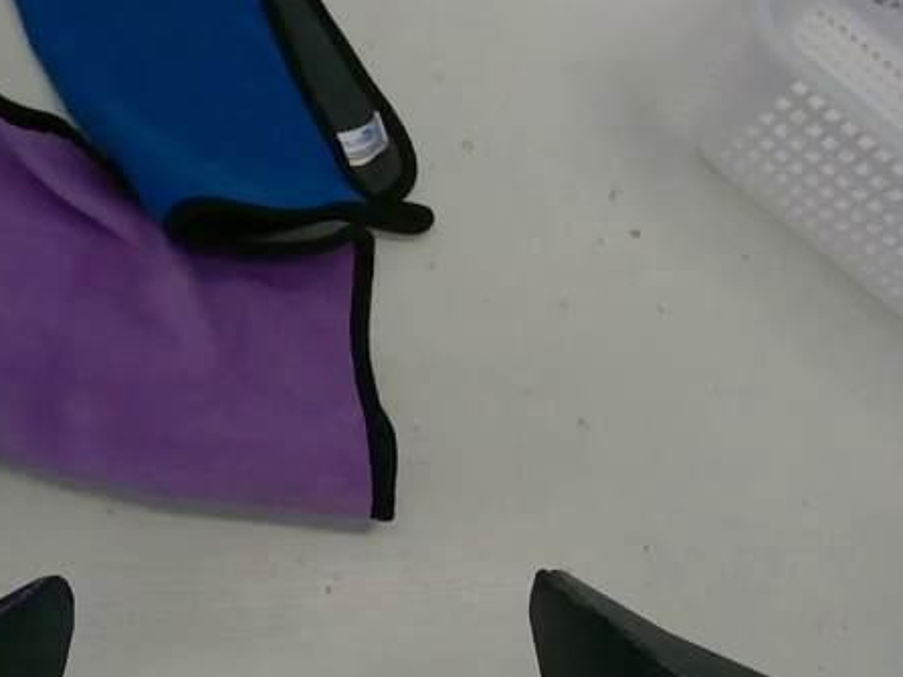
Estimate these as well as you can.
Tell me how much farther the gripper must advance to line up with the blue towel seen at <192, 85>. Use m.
Roughly 0.331 m
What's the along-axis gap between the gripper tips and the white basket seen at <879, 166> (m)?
Roughly 0.278 m
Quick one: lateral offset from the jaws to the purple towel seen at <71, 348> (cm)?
Left: 11.3 cm
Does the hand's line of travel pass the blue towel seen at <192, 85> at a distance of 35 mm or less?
No
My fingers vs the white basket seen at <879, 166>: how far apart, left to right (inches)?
Right: 10.7 in
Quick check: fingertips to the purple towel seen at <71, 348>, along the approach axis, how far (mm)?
Roughly 190 mm
